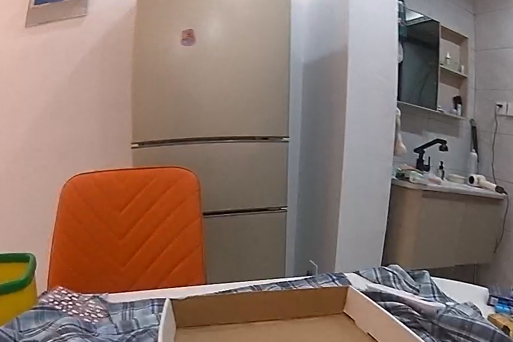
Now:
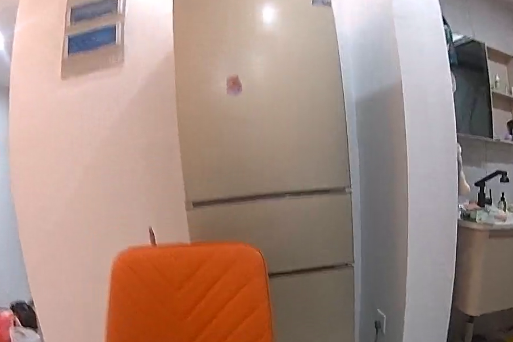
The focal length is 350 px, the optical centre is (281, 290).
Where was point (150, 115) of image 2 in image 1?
[105, 65]
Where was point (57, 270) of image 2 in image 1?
[4, 214]
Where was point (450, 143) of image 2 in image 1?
[390, 107]
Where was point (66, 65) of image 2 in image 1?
[31, 14]
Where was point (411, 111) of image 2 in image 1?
[354, 73]
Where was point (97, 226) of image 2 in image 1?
[45, 170]
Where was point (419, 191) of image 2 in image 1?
[355, 147]
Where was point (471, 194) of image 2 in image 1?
[409, 157]
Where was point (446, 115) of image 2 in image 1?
[388, 80]
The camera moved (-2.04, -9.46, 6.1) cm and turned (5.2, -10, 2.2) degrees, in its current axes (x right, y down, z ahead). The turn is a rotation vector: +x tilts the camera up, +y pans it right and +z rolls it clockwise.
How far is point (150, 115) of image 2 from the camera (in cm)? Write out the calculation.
Same point in image 1: (105, 65)
Lens distortion: too large to triangulate
Depth: about 131.4 cm
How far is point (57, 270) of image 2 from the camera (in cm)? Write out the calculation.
Same point in image 1: (4, 214)
Lens distortion: too large to triangulate
Depth: about 143.8 cm
